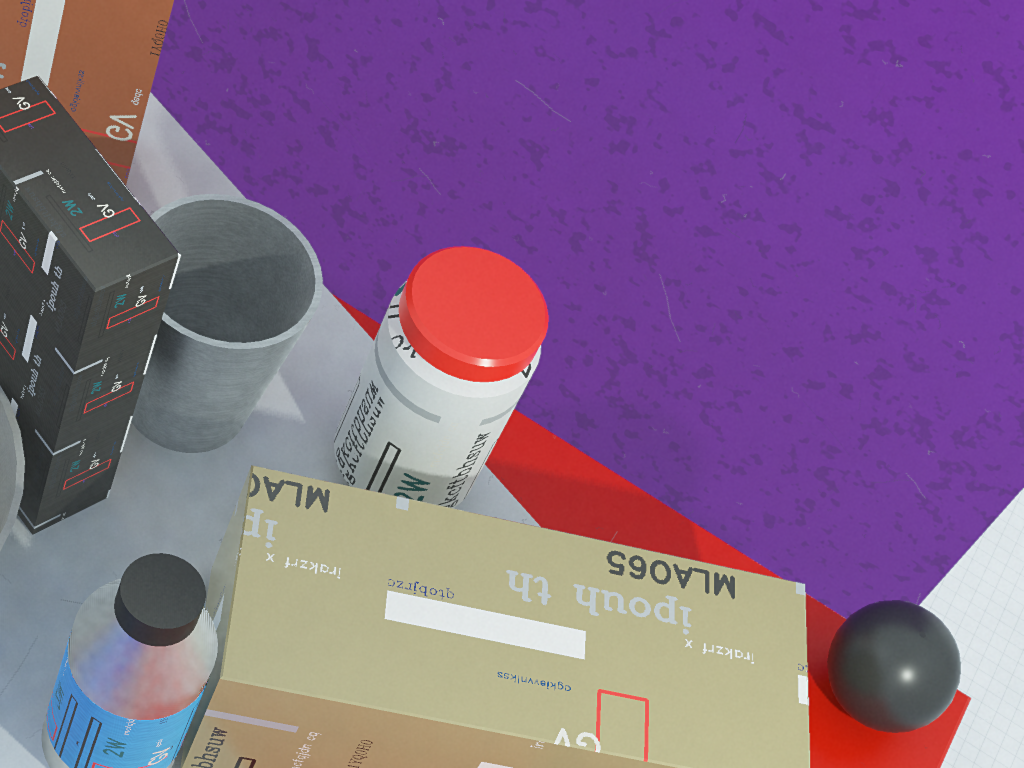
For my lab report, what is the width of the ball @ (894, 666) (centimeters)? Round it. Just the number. 6
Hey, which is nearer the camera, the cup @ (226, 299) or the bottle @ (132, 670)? bottle
